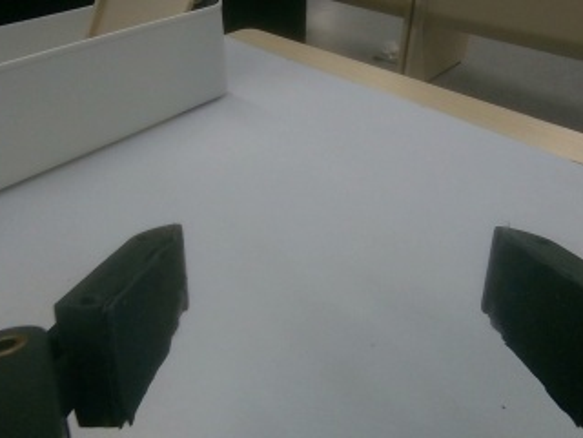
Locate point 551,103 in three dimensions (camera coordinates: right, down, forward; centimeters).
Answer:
(120.4, -53.7, 179.5)

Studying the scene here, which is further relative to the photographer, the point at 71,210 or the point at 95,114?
the point at 95,114

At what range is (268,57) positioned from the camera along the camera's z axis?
51.9 cm

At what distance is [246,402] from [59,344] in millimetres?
151

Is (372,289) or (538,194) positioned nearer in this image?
(372,289)

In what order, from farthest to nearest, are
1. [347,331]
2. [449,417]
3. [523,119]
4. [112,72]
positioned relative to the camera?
1. [523,119]
2. [112,72]
3. [347,331]
4. [449,417]

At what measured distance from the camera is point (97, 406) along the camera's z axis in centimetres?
6.7

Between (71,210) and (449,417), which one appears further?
(71,210)

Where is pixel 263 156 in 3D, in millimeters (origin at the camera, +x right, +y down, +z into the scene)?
(-25, -56, 357)

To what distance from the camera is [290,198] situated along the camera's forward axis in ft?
1.028

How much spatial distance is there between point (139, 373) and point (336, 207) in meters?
0.241

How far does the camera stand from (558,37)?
136.4 centimetres

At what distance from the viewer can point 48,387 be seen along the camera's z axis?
0.052 metres

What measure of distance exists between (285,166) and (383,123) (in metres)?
0.120

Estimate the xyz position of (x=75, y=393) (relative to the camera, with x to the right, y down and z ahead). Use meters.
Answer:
(-0.036, 0.029, 0.066)

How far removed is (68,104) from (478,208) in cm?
33.7

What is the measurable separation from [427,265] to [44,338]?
233 mm

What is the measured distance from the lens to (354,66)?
553 mm

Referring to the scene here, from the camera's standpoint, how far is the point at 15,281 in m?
0.260

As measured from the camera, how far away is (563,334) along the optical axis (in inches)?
2.82

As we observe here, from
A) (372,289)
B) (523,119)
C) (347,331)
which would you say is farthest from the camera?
(523,119)

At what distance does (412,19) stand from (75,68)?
1653 millimetres

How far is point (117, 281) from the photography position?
0.070 m
